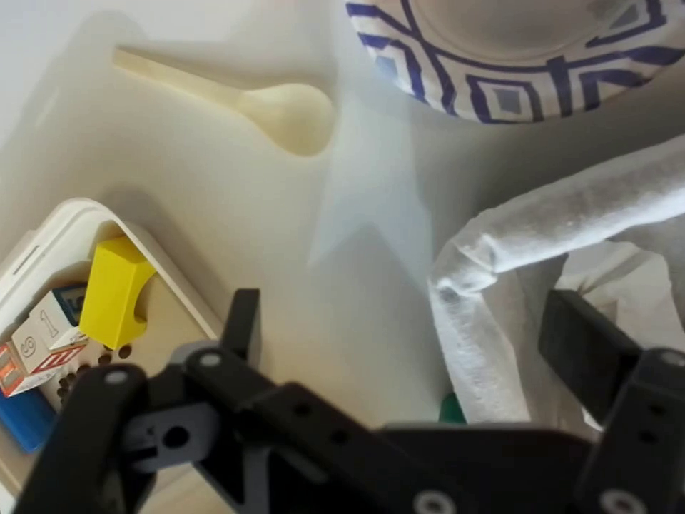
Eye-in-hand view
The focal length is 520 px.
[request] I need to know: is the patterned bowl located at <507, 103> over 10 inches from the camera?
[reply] Nope
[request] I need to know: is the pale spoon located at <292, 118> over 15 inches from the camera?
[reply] Nope
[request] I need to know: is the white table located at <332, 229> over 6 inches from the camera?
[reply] Yep
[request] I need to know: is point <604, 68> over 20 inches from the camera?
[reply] Nope
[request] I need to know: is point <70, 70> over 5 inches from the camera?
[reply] Yep
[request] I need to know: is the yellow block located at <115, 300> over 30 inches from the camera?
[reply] Nope
